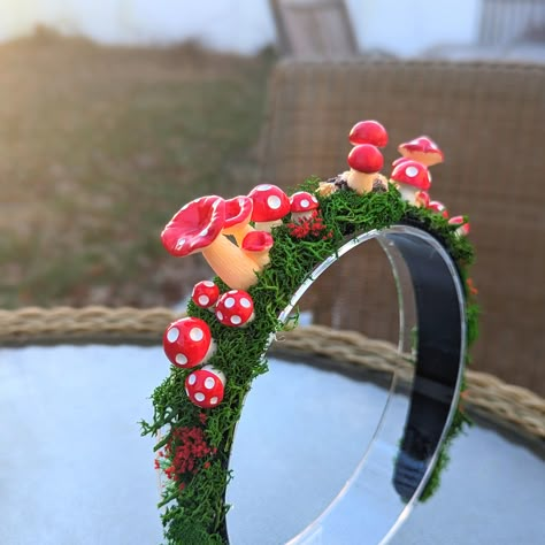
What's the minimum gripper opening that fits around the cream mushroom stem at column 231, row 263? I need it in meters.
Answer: 0.010m
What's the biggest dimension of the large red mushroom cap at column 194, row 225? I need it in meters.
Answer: 0.021m
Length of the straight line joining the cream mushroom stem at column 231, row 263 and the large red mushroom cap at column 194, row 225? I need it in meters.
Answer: 0.015m
